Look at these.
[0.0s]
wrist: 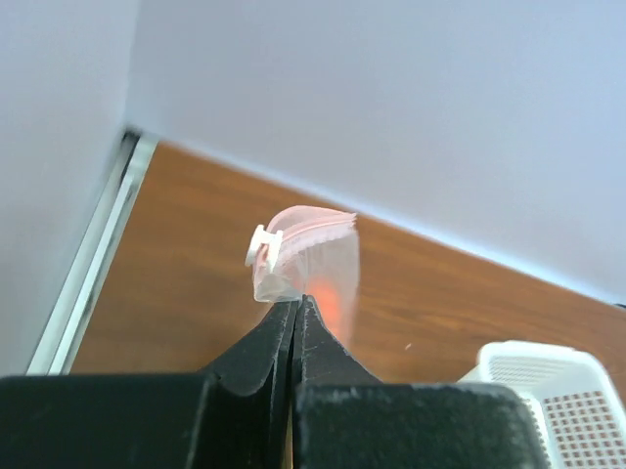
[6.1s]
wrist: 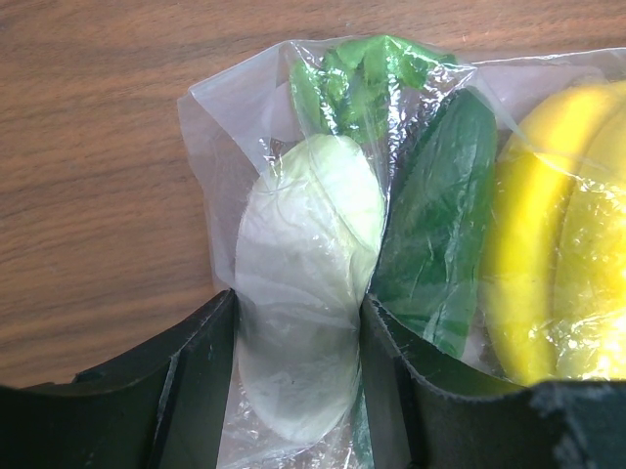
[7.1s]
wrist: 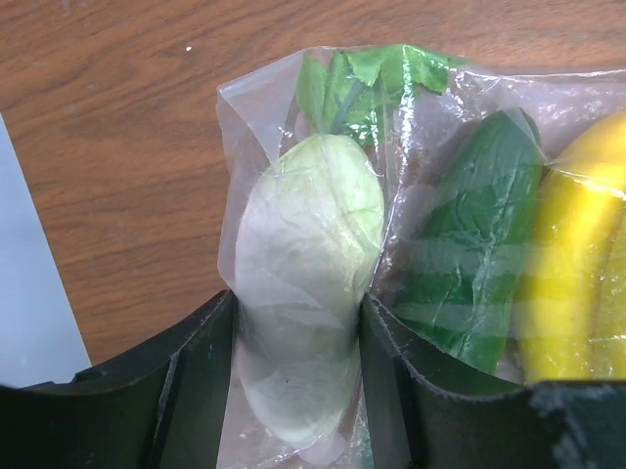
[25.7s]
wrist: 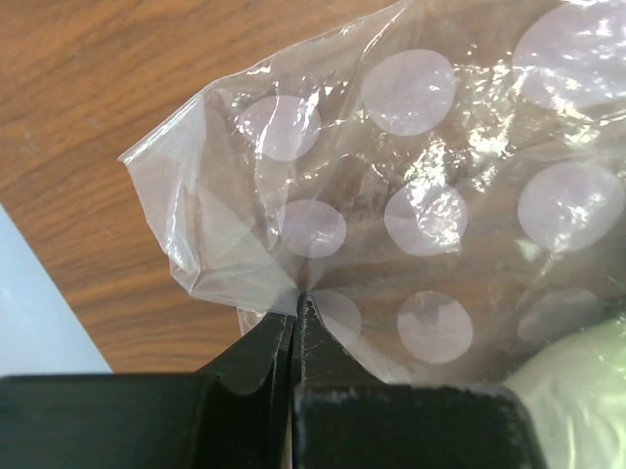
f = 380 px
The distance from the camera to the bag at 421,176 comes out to 12.1 cm.
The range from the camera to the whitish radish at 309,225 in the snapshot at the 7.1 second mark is 12.4 cm.
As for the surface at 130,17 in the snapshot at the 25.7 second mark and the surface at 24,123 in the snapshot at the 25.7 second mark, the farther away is the surface at 24,123 in the snapshot at the 25.7 second mark.
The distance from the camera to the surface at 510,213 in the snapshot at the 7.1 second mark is 13.6 cm.
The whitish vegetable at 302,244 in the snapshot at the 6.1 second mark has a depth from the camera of 12.5 cm.
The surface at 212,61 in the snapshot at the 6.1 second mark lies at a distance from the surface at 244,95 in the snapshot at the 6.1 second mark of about 1.8 cm.
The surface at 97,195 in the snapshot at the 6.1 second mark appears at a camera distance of 16.7 cm.
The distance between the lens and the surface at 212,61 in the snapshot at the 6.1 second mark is 15.3 cm.
